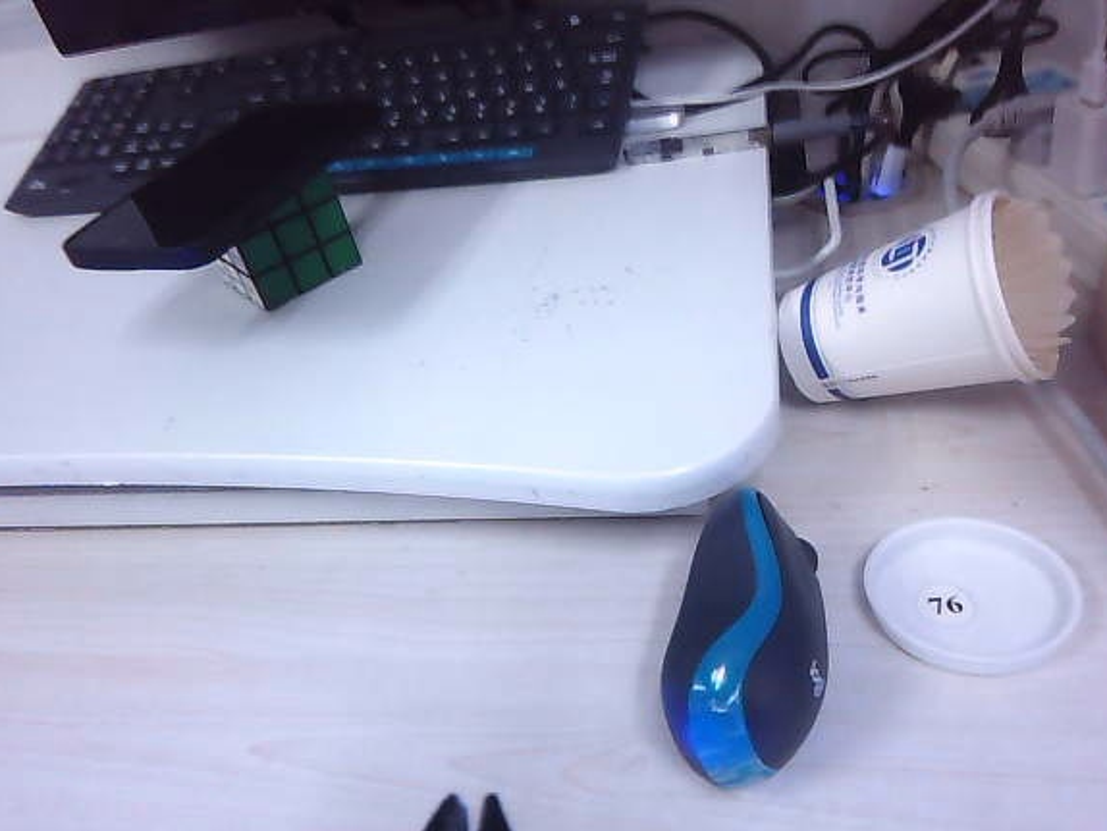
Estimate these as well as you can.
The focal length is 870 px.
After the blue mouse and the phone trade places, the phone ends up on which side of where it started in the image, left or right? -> right
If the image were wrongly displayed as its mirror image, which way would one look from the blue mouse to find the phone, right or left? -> right
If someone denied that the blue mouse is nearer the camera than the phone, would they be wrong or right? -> wrong
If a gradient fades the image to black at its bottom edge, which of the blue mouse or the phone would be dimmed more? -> the blue mouse
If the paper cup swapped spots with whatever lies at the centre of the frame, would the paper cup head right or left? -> left
